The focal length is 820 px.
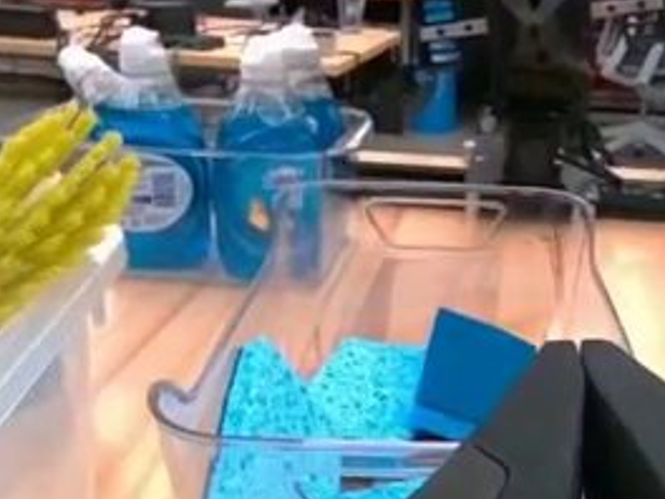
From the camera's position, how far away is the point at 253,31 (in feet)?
7.73

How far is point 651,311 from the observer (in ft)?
1.78

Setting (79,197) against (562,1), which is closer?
(79,197)

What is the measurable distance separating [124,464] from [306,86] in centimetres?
31.7

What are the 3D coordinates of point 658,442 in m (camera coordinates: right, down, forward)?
(0.030, 0.018, 0.071)

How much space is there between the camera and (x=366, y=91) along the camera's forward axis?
215.9 centimetres

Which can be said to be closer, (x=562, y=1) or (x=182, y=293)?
(x=562, y=1)

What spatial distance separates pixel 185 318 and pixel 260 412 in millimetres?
233

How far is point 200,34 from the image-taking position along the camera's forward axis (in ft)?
7.69

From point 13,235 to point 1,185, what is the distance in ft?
0.05

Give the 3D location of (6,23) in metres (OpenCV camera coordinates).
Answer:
(-0.772, -0.551, 2.186)

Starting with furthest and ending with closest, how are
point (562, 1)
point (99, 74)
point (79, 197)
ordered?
point (99, 74)
point (562, 1)
point (79, 197)

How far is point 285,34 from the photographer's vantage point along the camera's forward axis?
625 mm

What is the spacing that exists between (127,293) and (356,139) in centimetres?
18.9

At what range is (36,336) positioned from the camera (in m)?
0.21

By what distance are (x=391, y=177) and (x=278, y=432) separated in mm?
505

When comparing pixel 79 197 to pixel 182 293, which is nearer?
pixel 79 197

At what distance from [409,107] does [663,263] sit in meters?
1.58

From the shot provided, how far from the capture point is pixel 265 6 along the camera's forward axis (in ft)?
8.96

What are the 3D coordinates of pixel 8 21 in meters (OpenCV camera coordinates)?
(-0.766, -0.557, 2.185)

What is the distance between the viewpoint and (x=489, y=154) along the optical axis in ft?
2.46

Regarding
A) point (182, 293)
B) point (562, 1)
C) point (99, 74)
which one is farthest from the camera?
point (99, 74)

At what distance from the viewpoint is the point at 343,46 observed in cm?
211.2
